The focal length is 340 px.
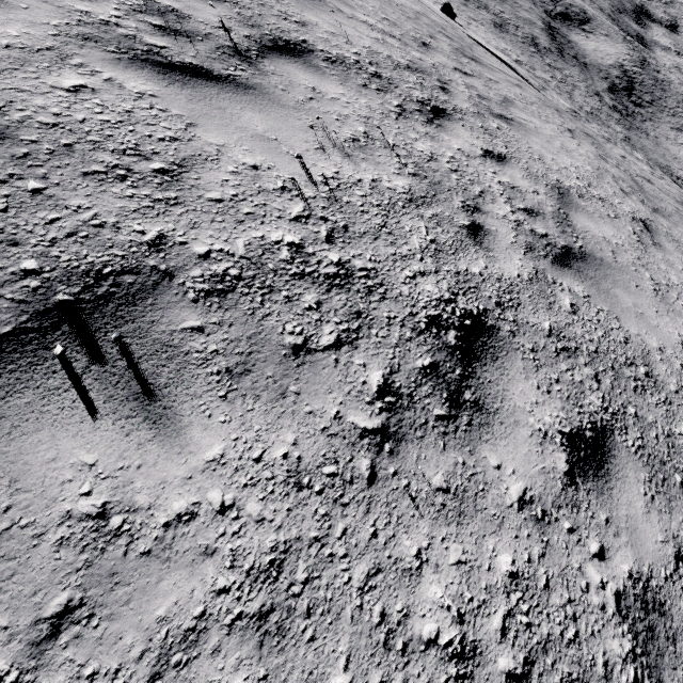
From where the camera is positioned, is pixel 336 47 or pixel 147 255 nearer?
pixel 147 255

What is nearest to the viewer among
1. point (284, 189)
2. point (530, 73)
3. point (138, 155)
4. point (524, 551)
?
point (524, 551)

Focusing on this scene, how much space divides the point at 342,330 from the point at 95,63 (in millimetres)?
2602

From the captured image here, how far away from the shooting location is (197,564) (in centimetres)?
120

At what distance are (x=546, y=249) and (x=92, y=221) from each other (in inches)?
154

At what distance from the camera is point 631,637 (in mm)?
1672

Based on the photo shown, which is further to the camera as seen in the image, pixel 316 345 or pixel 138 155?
pixel 138 155

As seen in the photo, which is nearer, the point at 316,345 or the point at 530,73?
the point at 316,345

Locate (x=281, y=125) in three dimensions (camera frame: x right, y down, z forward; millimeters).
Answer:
(-514, -1843, 2912)

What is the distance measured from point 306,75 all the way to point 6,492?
4.39 metres

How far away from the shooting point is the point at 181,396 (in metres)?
1.46

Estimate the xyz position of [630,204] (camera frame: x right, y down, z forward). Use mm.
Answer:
(5237, -2488, 6195)

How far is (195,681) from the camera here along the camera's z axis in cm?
105

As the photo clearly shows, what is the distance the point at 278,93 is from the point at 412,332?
108 inches

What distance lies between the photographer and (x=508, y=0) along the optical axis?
171ft

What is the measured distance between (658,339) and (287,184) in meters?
3.95

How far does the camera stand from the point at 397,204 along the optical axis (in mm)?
2912

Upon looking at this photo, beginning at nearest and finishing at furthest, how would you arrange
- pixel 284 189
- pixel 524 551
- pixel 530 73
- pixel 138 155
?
pixel 524 551, pixel 138 155, pixel 284 189, pixel 530 73

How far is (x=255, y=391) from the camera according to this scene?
159 cm

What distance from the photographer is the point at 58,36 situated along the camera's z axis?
7.90ft

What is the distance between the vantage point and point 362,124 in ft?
11.8

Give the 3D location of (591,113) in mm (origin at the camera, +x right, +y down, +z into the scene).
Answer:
(28854, -26271, 39375)

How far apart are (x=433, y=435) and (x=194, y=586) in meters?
1.24
